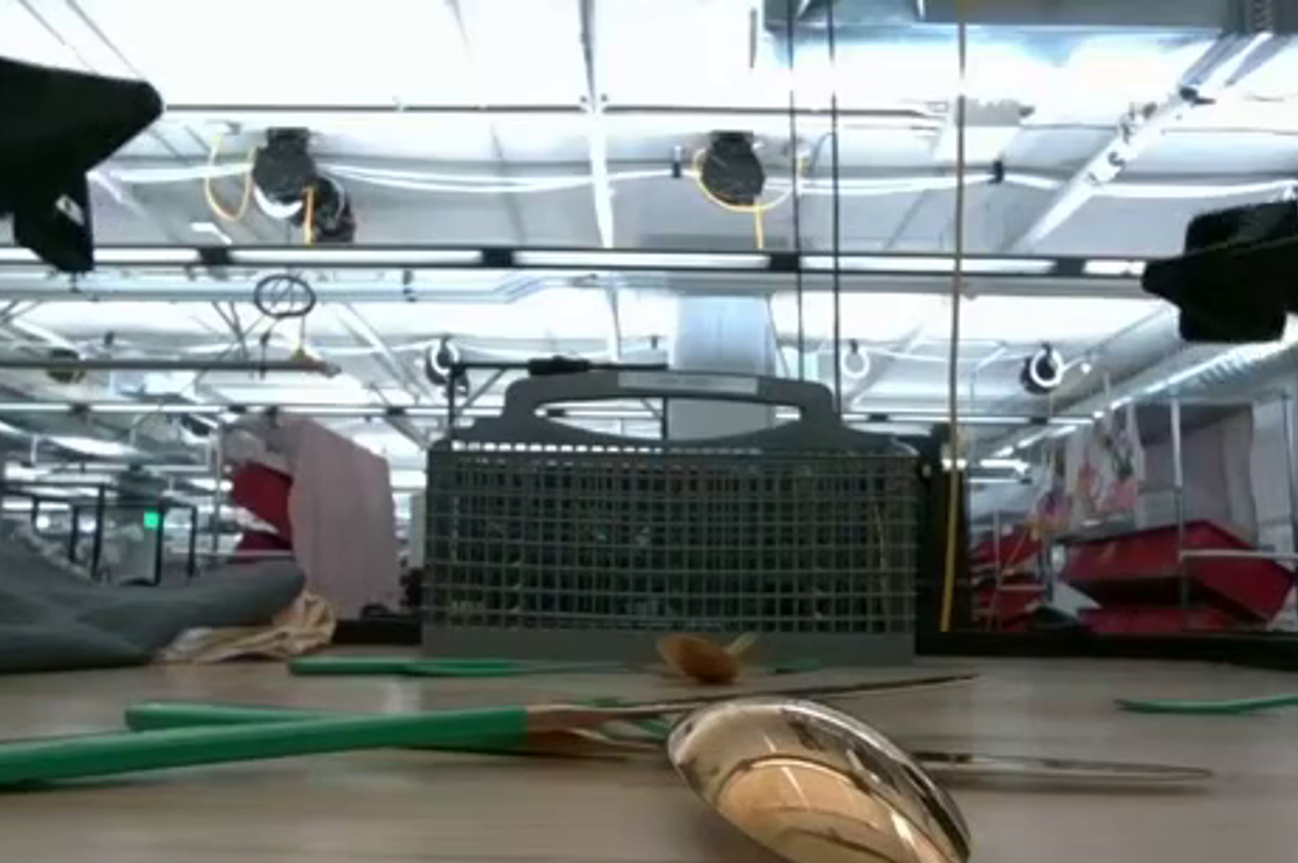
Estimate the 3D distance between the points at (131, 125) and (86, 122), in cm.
1.8
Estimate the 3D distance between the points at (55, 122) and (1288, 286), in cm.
47.0
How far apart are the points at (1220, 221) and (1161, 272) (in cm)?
9.0
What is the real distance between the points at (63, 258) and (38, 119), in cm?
9.7
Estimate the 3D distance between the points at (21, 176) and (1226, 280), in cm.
47.6
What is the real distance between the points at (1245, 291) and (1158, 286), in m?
0.039
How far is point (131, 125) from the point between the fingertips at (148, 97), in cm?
1.4
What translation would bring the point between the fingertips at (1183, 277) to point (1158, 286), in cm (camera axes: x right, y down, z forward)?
0.0, -0.1, 1.7
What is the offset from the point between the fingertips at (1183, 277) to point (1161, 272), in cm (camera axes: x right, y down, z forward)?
0.1, -0.6, 1.6
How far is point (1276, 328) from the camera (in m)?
0.383
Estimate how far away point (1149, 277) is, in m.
0.365
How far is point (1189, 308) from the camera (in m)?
0.371
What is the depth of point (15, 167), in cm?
38.8
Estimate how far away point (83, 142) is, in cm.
38.5
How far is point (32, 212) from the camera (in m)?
0.403
